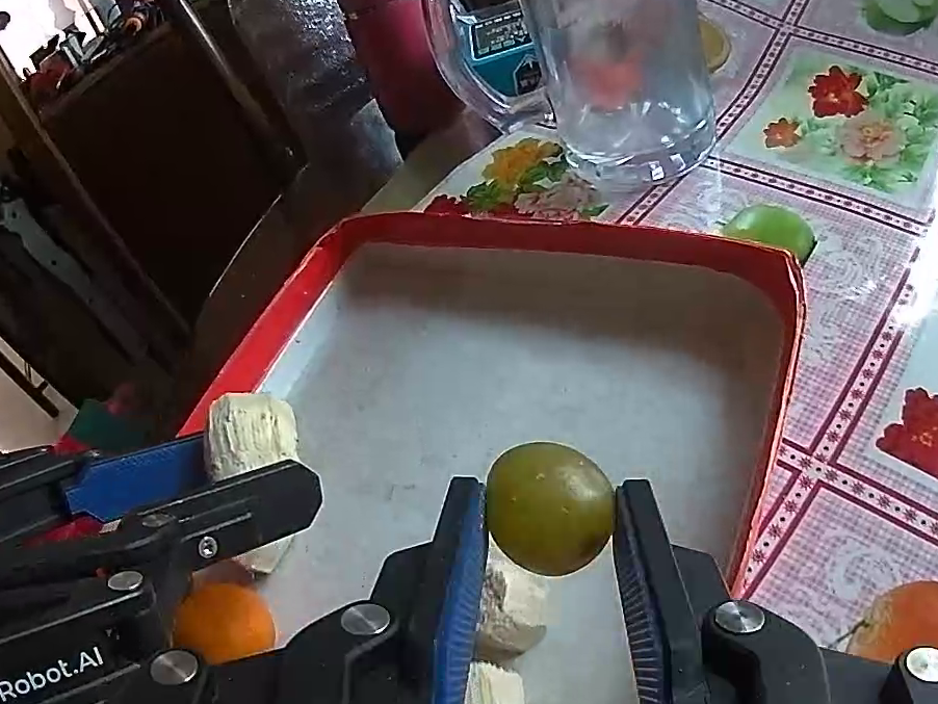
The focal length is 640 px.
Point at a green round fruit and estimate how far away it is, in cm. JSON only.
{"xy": [548, 500], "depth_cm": 11.7}
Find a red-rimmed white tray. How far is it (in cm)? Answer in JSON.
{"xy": [421, 345], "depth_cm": 25.9}
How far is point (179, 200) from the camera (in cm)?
101.4
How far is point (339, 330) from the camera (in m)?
0.279
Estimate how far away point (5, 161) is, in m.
0.803
